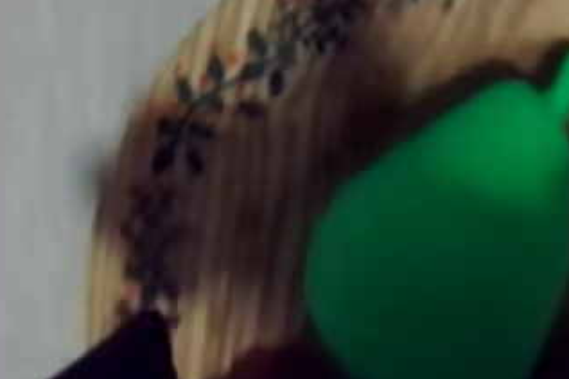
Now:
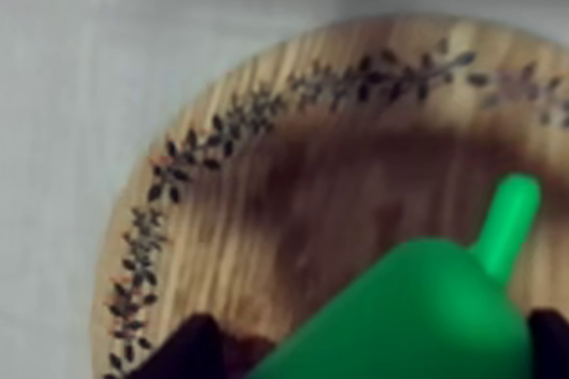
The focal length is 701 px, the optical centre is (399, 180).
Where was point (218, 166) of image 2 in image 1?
[261, 111]
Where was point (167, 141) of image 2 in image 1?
[177, 77]
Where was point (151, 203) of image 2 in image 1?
[159, 178]
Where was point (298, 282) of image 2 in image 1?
hidden
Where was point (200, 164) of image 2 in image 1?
[232, 110]
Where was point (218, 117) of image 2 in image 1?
[256, 33]
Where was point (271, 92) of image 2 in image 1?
out of view
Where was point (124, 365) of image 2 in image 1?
out of view
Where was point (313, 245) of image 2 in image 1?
hidden
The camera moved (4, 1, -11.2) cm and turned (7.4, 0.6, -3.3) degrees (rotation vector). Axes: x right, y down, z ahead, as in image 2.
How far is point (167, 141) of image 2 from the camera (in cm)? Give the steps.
Same point in image 1: (177, 77)
Lens distortion: too large to triangulate
Depth: about 30.3 cm
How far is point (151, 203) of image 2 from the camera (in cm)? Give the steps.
Same point in image 1: (159, 178)
Lens distortion: too large to triangulate
Depth: about 30.7 cm
